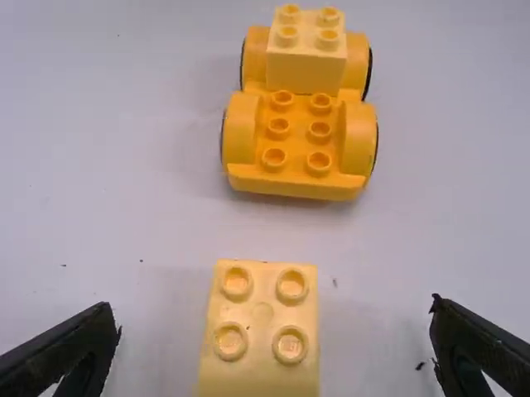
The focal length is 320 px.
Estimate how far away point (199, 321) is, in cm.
11.0
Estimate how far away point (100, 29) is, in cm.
19.9
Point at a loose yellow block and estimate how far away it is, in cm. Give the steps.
Location: (261, 373)
Opposite edges: (205, 327), (318, 327)
Apparent span = 318 - 205 = 113 px
Physical span ≈ 3.1 cm
Depth = focal length * physical span / apparent span = 320 * 3.1 / 113 = 8.8 cm
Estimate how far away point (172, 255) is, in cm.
12.3
